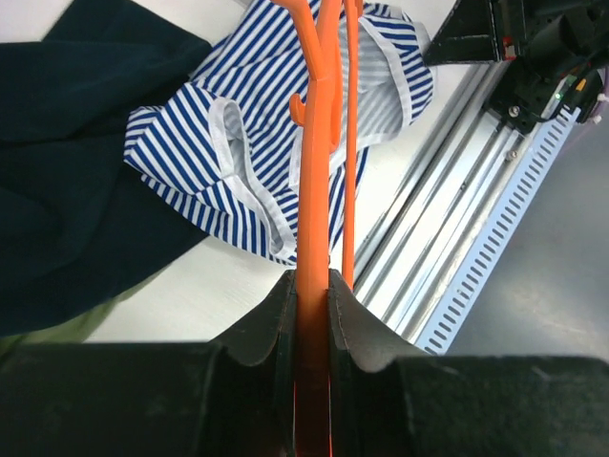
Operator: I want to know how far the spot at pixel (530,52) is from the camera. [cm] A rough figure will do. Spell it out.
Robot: forty-four centimetres
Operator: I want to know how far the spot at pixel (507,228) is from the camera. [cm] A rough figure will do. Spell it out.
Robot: forty-six centimetres
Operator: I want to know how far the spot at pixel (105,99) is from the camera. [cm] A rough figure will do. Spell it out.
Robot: thirty-six centimetres
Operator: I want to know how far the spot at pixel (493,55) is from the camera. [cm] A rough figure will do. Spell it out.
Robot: thirty-two centimetres
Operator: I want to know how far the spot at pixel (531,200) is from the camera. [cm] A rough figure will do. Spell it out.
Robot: forty-six centimetres
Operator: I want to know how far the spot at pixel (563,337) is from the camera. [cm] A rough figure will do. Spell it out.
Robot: forty-six centimetres
